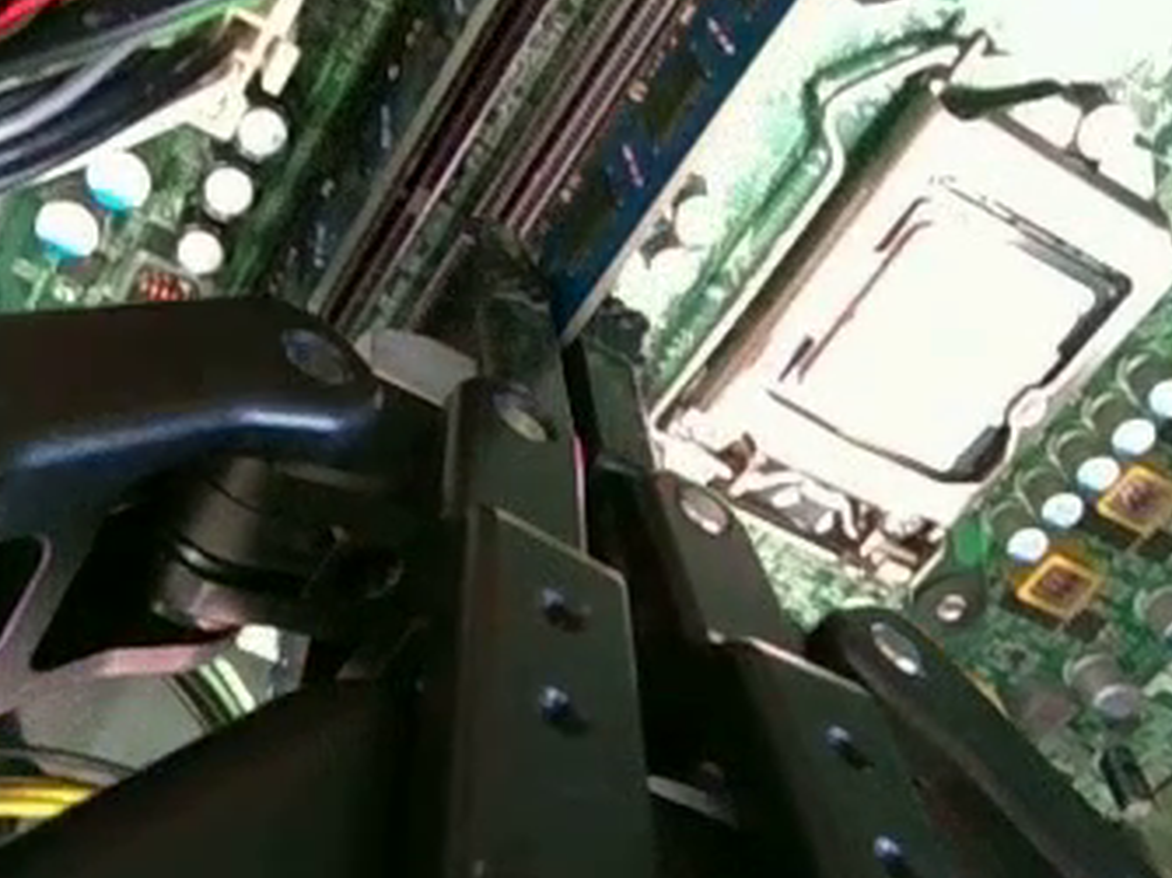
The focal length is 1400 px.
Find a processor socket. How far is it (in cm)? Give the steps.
Pixel: (974, 267)
Endpoints: (808, 486), (1068, 155)
Size in pixels = sqrt((1068 - 808)^2 + (486 - 155)^2) = 421 px
Real size ≈ 5.6 cm
Distance = focal length * real size / size in pixels = 1400 * 5.6 / 421 = 18.6 cm
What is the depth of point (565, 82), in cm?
16.6
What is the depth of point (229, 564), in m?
0.109
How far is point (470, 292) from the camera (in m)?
0.157
